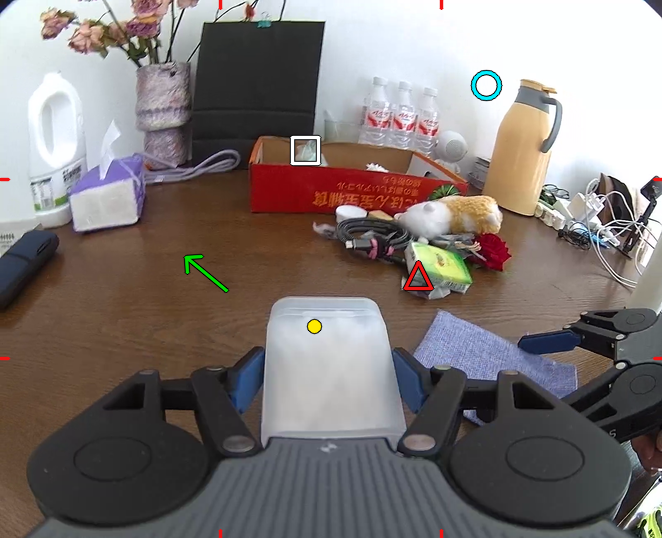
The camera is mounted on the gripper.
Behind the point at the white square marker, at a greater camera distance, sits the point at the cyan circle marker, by 10.3 centimetres.
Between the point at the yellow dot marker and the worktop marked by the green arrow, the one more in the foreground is the point at the yellow dot marker.
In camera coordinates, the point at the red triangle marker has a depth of 28.8 centimetres.
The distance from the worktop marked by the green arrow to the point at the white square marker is 31.8 centimetres.
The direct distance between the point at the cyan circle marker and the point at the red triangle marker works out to 69.0 centimetres.
